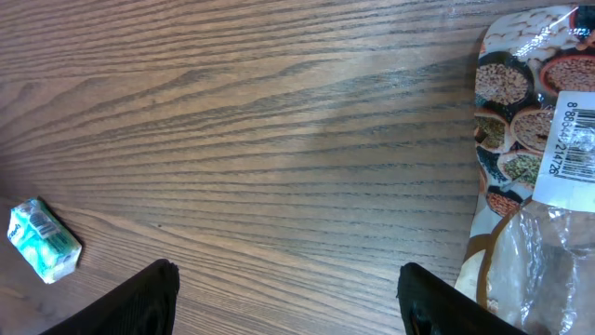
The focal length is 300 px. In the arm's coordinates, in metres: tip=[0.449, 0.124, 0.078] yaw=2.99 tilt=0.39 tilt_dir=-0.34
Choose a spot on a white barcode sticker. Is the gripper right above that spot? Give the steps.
White barcode sticker: at (576, 140)
Going straight down, the gripper lands at: (351, 180)
Offset right in the picture ≈ 0.078 m
Offset up in the picture ≈ 0.040 m
Picture right, in the arm's axes = (cos(yaw), sin(yaw)) = (cos(2.99), sin(2.99)) = (-0.989, 0.151)
Picture up, in the arm's axes = (-sin(yaw), cos(yaw)) = (-0.151, -0.989)
Move = offset right × picture right + offset up × picture up = 0.078 × (-0.989, 0.151) + 0.040 × (-0.151, -0.989) = (-0.083, -0.028) m
Goal = tip + move = (0.449, 0.124) + (-0.083, -0.028) = (0.366, 0.096) m
Length of the move = √((-0.083)² + (-0.028)²) = 0.088 m
Lined up (within 0.02 m)? 0.088 ≥ 0.02, so no
